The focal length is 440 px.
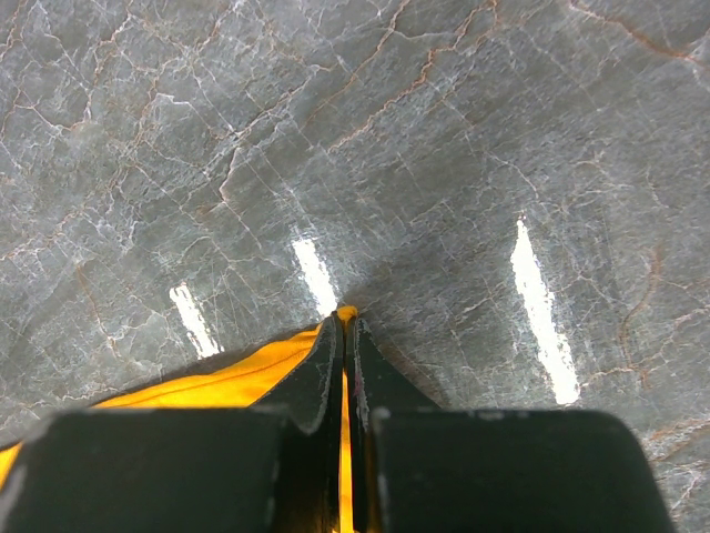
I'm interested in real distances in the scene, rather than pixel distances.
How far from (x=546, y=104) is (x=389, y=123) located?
0.144ft

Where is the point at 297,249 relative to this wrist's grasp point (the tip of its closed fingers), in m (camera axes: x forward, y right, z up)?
(0.001, -0.017, 0.027)

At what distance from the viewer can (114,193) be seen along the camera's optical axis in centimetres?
16.1

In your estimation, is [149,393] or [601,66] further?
[149,393]

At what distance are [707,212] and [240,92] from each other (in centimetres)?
14.1

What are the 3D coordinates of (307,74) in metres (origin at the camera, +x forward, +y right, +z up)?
(0.132, -0.014, 0.059)

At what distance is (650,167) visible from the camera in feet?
0.384

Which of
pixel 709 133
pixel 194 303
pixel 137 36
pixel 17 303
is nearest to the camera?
pixel 709 133

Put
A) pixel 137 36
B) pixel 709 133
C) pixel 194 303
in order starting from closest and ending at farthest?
pixel 709 133 → pixel 137 36 → pixel 194 303

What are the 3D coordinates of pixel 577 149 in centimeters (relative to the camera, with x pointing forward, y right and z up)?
(12.0, 6.3, 3.3)

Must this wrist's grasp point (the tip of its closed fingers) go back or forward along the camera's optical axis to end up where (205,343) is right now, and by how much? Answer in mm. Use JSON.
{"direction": "forward", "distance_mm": 22}

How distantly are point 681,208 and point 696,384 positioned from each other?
0.055 meters

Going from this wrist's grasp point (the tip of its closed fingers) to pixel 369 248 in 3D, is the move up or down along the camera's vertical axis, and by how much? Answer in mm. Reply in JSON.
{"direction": "up", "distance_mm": 27}

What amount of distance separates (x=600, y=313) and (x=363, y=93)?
0.098 m

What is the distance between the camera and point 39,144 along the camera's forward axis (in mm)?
163

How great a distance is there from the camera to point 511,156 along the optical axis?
0.409 ft

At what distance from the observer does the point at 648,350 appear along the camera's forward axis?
13.1cm

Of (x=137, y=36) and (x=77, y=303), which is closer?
(x=137, y=36)

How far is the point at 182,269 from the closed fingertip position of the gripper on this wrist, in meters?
0.067

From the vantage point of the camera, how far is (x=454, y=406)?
0.153m

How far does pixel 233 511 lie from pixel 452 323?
0.399ft

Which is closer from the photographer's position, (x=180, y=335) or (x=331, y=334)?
(x=331, y=334)

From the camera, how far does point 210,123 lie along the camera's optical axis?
14.4 cm

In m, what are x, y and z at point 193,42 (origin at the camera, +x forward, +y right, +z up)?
(0.137, -0.051, 0.072)

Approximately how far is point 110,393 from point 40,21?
0.486 ft

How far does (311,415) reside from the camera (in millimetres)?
71

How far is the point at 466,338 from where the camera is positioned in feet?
0.473
